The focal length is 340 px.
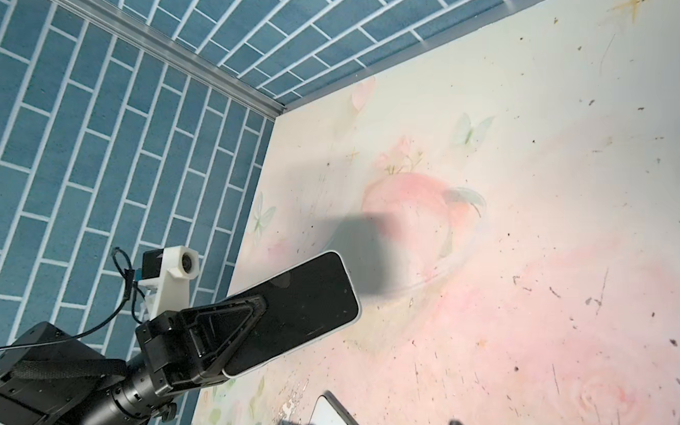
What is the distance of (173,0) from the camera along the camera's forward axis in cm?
58.6

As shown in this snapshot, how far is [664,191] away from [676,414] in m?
0.124

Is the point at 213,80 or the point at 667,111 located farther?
the point at 213,80

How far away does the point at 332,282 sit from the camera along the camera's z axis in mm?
335

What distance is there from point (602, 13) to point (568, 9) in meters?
0.031

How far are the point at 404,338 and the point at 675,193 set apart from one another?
23.5 centimetres

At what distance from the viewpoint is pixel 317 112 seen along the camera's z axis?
0.630 m

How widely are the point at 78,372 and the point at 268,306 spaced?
0.500 feet

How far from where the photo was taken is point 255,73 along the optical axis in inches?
28.46

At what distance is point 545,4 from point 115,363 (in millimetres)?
491

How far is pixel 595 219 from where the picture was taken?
0.744 ft

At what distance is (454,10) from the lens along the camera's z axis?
1.358 feet

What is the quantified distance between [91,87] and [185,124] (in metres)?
0.148

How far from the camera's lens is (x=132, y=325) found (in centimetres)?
68.8

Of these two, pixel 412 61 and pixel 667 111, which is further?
pixel 412 61

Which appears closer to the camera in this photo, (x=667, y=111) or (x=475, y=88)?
(x=667, y=111)

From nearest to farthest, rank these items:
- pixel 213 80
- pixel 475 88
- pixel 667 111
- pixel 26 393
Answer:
pixel 667 111, pixel 26 393, pixel 475 88, pixel 213 80

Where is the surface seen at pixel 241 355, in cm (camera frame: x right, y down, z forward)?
(-8.7, 12.3, 31.6)

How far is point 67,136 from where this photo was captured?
0.642 m

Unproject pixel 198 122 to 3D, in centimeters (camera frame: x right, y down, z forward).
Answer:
(-28.1, -16.7, 75.6)

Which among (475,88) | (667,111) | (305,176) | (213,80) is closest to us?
(667,111)

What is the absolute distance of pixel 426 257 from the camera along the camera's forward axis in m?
0.337

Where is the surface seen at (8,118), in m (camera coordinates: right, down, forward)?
(-0.503, -0.131, 0.604)
